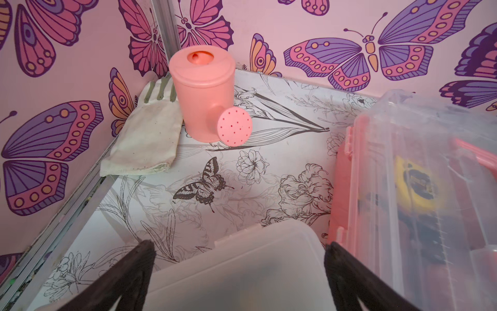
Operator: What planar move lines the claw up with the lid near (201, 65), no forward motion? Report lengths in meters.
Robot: left by 0.054m, up by 0.080m
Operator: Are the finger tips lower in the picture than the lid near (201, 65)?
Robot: yes
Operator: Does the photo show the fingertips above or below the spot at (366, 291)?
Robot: above
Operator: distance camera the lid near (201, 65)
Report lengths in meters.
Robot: approximately 0.239m
